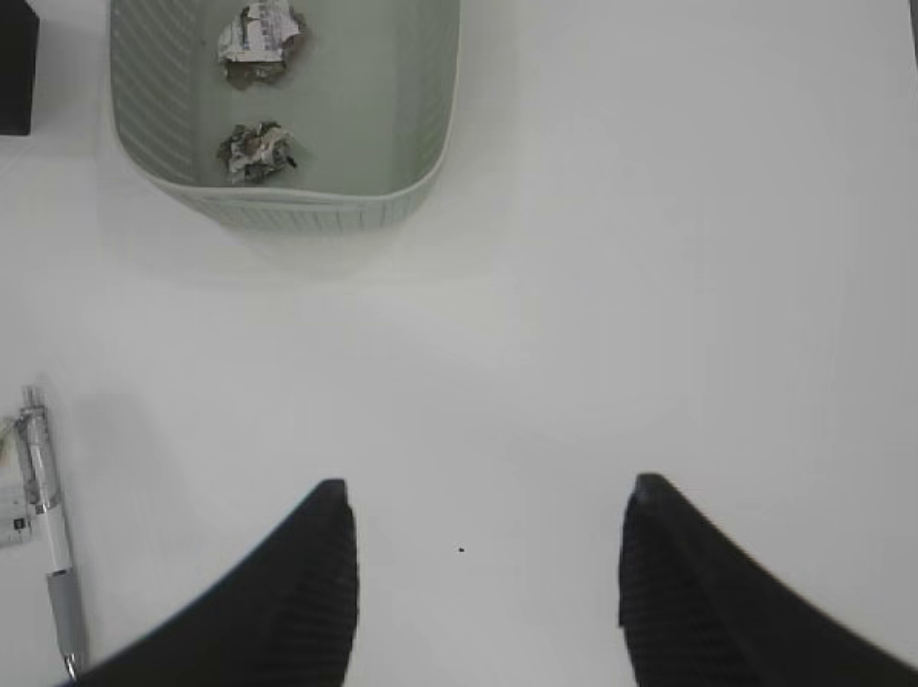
### How far the fingers are from the white pen at pixel (45, 509)? Report lengths in meters. Leave out the unit.
0.350

